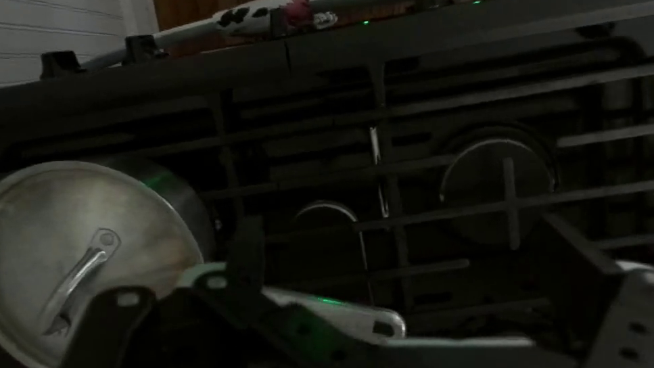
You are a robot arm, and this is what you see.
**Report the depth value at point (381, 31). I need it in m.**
0.423 m

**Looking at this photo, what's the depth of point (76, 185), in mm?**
368 mm

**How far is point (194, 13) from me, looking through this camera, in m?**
1.372 m

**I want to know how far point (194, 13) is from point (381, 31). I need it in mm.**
1096 mm

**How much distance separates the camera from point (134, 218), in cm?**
36.6 cm

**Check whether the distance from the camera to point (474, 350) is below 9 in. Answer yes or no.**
yes

